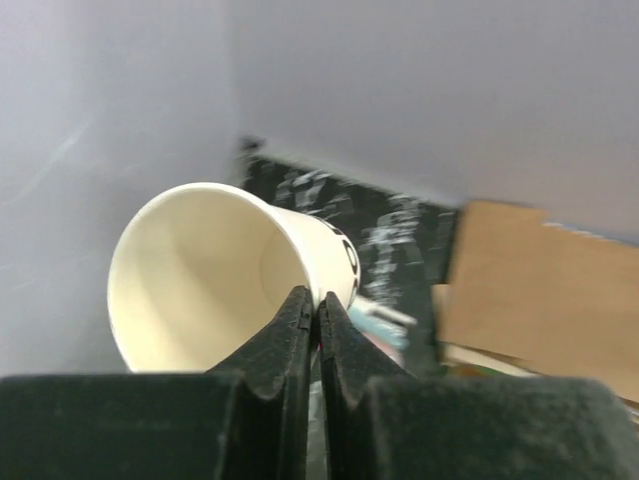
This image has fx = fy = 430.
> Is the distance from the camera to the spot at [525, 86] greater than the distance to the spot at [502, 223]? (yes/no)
No.
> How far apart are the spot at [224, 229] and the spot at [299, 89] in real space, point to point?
The real-world distance between the spot at [224, 229] and the spot at [299, 89] is approximately 19.9 in.
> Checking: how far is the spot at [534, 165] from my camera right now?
From the viewpoint of this photo, the spot at [534, 165] is 24.7 in away.
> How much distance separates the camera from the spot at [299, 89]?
The distance from the camera to the spot at [299, 89] comes out to 24.9 in.
